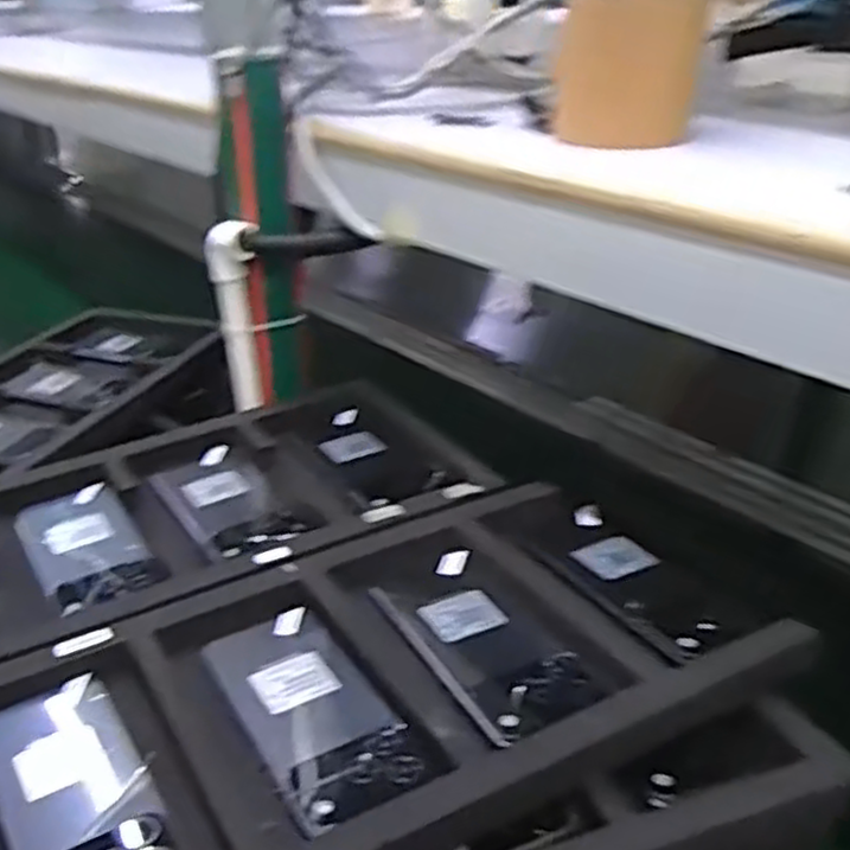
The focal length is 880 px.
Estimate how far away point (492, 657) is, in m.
0.51
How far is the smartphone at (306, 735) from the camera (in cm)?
47.8
